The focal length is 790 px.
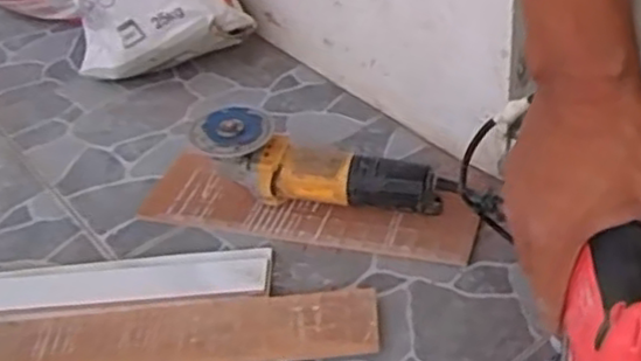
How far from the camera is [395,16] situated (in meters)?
0.952

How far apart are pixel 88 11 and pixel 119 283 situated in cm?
45.2

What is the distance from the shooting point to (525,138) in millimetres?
408

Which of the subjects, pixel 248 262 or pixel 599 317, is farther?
pixel 248 262

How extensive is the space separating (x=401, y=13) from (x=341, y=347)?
0.413 m

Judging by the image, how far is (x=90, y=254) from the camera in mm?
928

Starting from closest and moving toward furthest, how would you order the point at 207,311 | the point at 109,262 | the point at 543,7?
the point at 543,7, the point at 207,311, the point at 109,262

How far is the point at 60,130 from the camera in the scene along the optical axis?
3.734 feet

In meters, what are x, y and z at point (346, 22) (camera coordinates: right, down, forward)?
(0.036, -0.205, 1.044)

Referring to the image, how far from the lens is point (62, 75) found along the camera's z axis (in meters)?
1.256

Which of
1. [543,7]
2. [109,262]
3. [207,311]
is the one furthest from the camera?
[109,262]

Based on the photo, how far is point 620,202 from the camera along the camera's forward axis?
14.46 inches

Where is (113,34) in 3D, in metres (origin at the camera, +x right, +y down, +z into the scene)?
(-0.281, -0.200, 1.130)

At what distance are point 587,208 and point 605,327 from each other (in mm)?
58

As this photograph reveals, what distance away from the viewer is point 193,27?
3.585 ft

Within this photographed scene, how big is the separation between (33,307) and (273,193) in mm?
281

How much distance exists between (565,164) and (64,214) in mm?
754

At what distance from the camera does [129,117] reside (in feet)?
3.717

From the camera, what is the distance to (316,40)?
1127mm

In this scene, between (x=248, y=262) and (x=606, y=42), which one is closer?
(x=606, y=42)

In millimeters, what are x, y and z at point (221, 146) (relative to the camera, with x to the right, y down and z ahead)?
(-107, -37, 888)

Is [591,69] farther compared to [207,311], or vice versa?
[207,311]

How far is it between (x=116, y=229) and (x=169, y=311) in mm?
180
